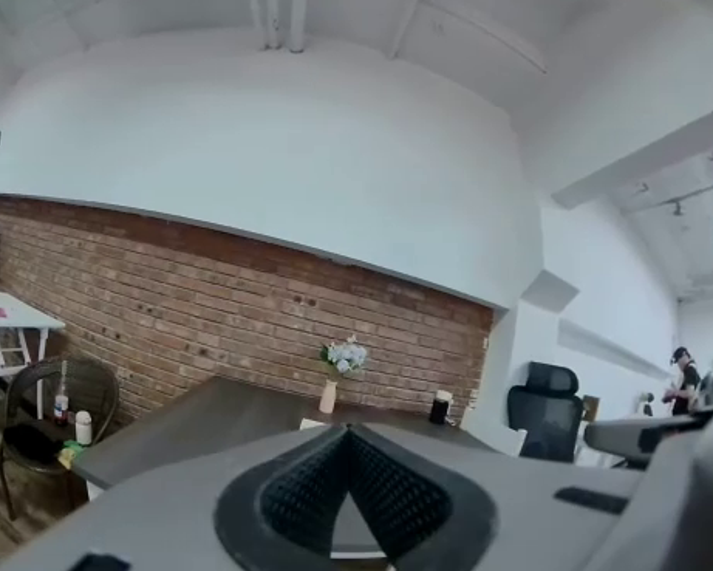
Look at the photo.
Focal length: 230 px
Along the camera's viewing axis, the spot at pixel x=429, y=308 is 124.0 cm out.
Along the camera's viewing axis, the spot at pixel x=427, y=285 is 116.6 cm out.
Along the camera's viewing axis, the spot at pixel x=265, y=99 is 108.5 cm out.
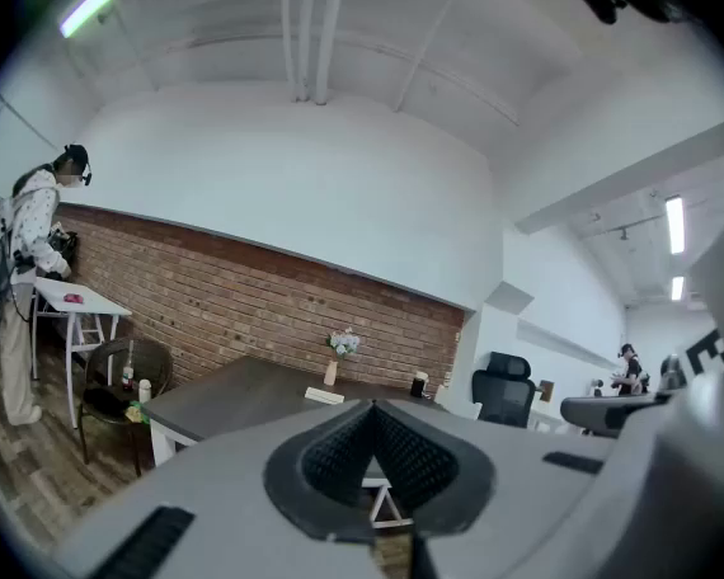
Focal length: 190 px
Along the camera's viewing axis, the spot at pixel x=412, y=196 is 129.2 cm out.
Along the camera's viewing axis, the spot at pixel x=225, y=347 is 103.9 cm out.
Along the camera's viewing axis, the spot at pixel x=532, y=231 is 116.8 cm out.
